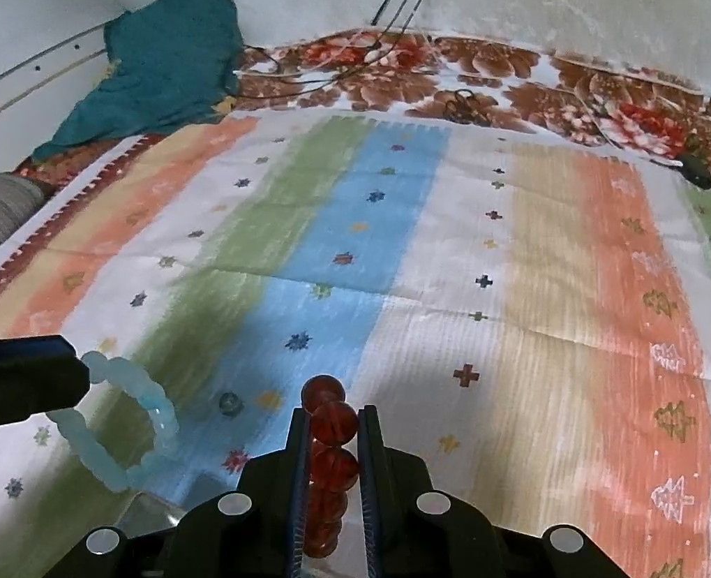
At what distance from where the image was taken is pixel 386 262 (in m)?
0.42

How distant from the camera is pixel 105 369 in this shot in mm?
128

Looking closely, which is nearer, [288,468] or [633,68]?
[288,468]

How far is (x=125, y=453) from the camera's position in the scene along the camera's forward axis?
28.1 cm

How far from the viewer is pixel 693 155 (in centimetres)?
56.0

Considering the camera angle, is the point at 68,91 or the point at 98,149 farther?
the point at 68,91

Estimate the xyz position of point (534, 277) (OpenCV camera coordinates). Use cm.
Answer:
(17.3, -1.3, 39.1)

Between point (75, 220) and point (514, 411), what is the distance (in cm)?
63.9

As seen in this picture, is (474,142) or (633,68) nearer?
(474,142)

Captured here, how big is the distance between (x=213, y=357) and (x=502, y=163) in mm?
449

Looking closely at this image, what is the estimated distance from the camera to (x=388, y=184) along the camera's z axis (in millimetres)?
528

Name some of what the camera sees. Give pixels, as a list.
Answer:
- red bead bracelet (332, 464)

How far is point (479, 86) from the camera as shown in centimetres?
73.3

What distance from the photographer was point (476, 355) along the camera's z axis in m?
0.33

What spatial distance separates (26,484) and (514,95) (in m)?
0.89

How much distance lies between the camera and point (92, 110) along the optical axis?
757 mm

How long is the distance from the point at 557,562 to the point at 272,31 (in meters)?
1.16

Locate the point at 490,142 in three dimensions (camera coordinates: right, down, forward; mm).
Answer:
(206, -225, 606)
